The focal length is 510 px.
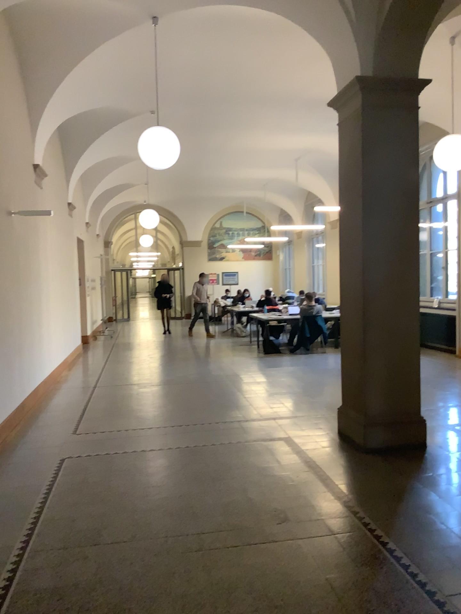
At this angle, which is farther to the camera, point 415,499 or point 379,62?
point 379,62

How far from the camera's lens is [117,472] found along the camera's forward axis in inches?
162

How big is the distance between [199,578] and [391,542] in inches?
44.9

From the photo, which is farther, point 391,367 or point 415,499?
point 391,367

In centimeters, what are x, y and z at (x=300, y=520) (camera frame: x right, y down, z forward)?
(45, 140, 324)

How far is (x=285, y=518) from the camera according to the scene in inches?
129

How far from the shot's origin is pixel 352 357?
4867mm

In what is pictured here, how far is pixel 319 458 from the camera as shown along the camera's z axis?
4.35 m

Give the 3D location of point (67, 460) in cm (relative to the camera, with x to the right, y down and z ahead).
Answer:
(-141, 139, 441)

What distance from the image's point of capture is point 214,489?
148 inches

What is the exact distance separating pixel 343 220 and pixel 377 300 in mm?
851

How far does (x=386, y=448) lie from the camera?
451cm

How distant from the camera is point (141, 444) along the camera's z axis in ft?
15.8

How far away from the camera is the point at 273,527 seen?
10.3 feet

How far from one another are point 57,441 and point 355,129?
13.3ft

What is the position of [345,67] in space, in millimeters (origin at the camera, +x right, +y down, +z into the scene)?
(1090, -2187, 4773)

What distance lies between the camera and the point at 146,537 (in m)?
3.08

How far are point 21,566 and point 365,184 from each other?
3854 millimetres

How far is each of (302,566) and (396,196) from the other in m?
3.10

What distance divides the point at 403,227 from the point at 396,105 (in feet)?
3.53
